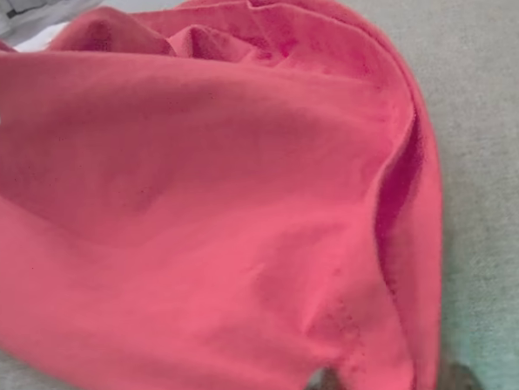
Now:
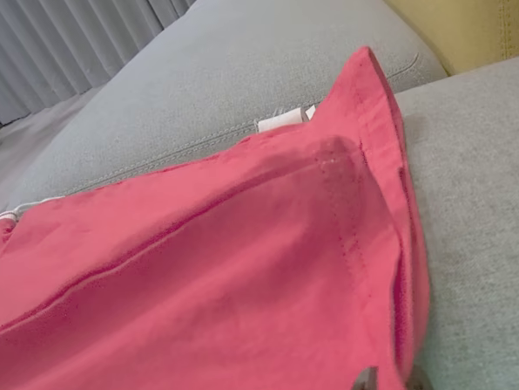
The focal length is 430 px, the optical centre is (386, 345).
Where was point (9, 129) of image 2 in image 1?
[22, 18]
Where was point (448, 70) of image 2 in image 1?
out of view
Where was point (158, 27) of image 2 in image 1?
out of view
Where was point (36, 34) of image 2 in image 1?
out of view
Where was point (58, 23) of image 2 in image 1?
out of view
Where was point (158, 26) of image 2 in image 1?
out of view
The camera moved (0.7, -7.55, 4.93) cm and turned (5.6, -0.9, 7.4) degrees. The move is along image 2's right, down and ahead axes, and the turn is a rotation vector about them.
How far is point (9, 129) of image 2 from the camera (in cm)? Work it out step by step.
In image 1: (22, 18)
Lens distortion: too large to triangulate
Depth by eye ≈ 284.6 cm
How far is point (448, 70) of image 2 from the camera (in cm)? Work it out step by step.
In image 1: out of view, so can't triangulate
Depth by eye ≈ 49.4 cm
